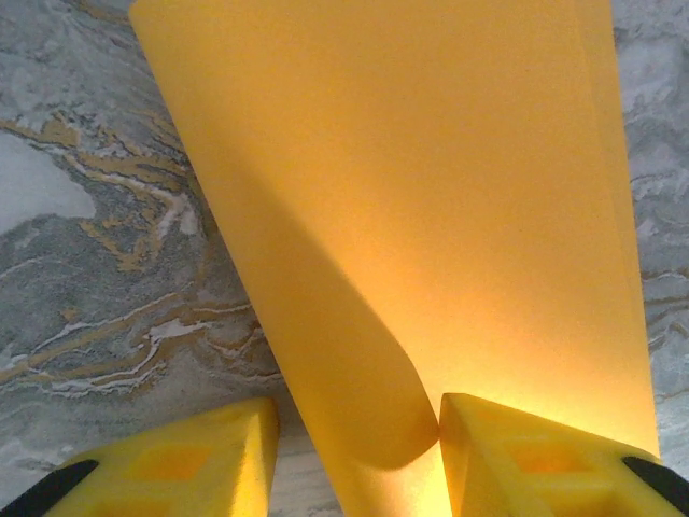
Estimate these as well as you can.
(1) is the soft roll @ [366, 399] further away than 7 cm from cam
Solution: Yes.
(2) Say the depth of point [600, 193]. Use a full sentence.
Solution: Point [600, 193] sits 10.1 cm from the camera.
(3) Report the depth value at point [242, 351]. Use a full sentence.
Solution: The depth of point [242, 351] is 8.9 cm.
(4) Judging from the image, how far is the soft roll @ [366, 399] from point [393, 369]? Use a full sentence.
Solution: Measured point to point, the soft roll @ [366, 399] and point [393, 369] are 0.9 cm apart.
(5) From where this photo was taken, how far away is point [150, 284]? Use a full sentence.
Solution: Relative to the camera, point [150, 284] sits at a depth of 8.2 cm.
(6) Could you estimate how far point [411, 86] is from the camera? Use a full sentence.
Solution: From the viewpoint of this photo, point [411, 86] is 8.5 cm away.
